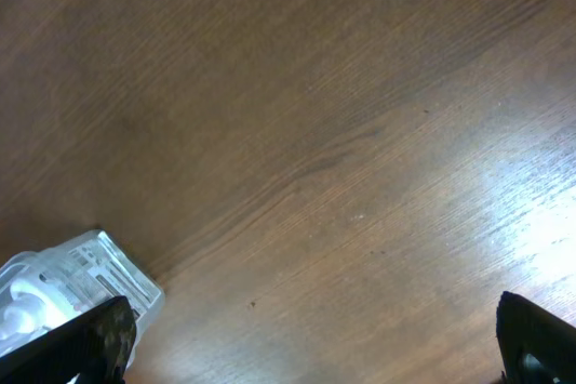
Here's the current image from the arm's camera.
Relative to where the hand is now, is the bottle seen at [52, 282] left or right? Should be left.
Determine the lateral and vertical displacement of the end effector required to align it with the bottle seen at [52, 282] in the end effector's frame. The gripper should go 21.3 cm left and 12.4 cm down.
